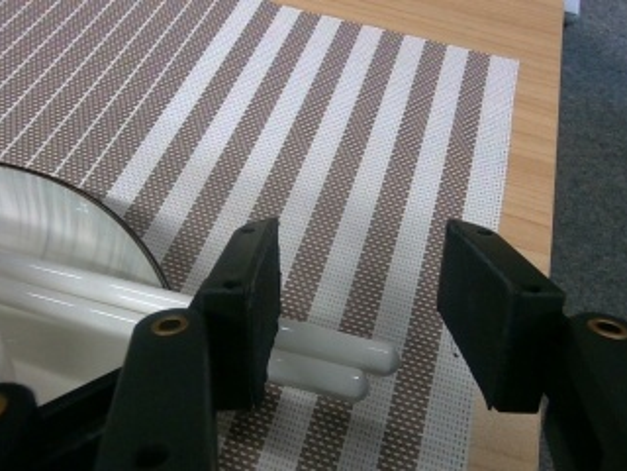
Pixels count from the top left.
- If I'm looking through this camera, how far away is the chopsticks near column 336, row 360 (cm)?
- 9.5 cm
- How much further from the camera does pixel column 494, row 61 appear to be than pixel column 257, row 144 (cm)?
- 3.1 cm
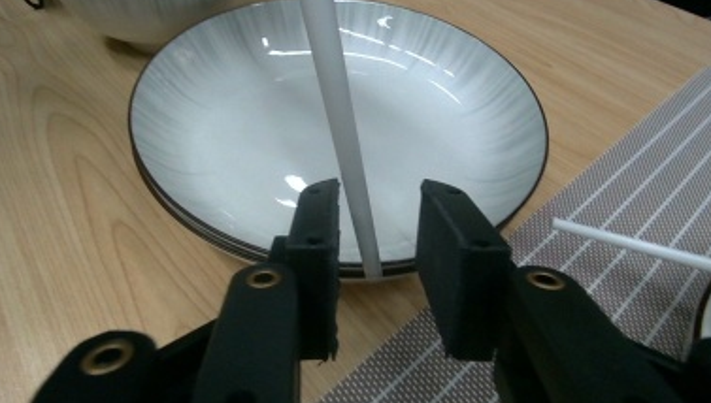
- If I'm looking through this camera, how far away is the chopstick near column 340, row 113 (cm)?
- 7.2 cm
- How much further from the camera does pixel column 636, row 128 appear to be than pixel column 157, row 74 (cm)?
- 6.9 cm
